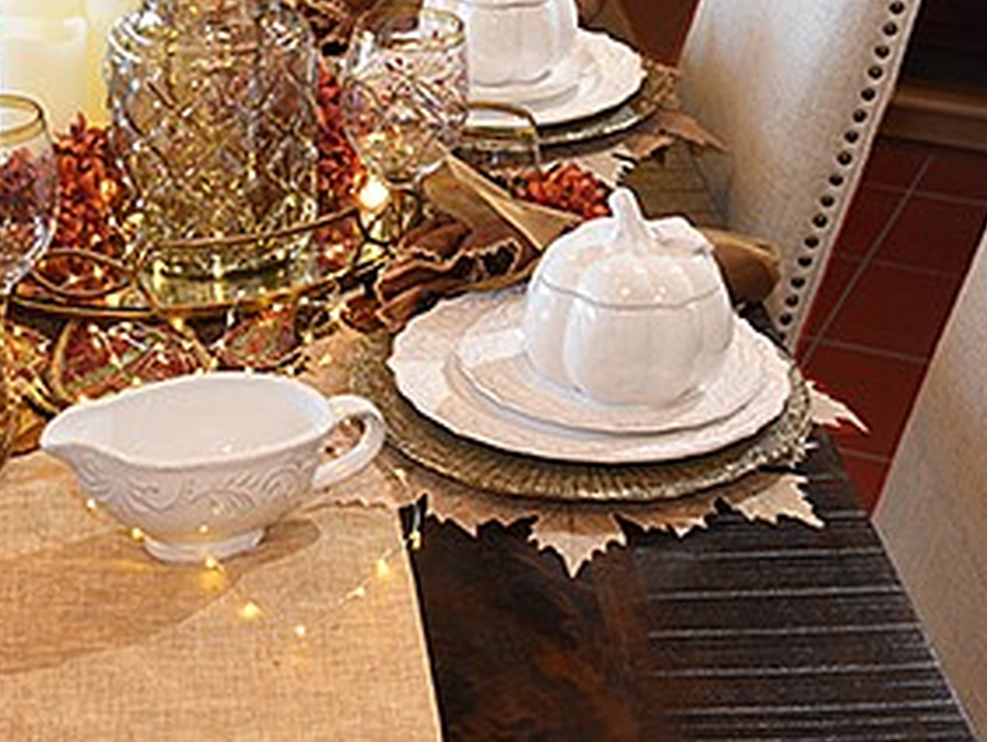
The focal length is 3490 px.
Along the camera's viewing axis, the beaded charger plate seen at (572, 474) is 233.9 cm out.
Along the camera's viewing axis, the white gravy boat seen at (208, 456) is 224.2 cm out.
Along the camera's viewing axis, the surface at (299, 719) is 212.9 cm out.
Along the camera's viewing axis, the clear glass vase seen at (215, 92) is 258.3 cm out.
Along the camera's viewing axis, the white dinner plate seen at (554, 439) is 236.1 cm out.
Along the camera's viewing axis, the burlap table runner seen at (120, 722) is 212.6 cm out.
